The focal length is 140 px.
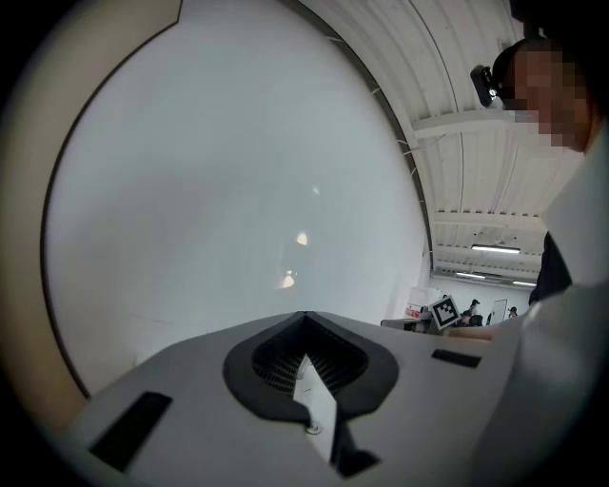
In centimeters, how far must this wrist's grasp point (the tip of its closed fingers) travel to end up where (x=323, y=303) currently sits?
52.3

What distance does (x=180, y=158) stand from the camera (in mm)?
244

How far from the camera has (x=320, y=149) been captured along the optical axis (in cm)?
50.3

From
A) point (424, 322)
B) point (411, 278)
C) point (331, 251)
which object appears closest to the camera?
point (424, 322)

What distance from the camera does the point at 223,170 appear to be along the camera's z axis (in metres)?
0.313

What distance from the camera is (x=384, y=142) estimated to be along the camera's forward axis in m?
0.895

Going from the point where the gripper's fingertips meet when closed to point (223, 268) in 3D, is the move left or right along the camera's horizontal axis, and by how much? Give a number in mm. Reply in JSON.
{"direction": "left", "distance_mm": 215}

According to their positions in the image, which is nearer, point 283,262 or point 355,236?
point 283,262

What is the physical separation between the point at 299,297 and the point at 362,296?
48.8 cm

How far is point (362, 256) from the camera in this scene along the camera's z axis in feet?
2.437

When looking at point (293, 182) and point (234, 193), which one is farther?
point (293, 182)

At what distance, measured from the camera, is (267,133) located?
37.2cm

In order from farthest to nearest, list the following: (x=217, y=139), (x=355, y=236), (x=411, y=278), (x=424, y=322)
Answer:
(x=411, y=278), (x=355, y=236), (x=217, y=139), (x=424, y=322)

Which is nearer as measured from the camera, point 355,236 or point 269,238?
point 269,238

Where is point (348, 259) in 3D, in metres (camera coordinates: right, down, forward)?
(0.215, 0.083, 0.666)

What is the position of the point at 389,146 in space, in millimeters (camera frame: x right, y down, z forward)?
(717, -805, 961)

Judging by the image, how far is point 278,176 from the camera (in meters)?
0.411

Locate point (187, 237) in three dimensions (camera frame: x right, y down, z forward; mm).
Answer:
(-269, -11, 279)

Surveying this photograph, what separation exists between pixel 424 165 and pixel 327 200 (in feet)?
5.943

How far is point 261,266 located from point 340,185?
0.464 m

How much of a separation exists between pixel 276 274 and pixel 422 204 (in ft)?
8.879

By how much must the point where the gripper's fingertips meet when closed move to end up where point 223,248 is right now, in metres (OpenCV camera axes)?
(-0.212, -0.036, 0.224)

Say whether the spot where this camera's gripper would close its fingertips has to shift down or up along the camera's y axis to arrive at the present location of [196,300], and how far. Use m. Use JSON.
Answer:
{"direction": "down", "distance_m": 0.093}

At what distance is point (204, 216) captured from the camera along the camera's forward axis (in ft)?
0.982

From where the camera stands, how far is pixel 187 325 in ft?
0.911

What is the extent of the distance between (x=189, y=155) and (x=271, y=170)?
22.4cm

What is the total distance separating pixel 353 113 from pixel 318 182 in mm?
573
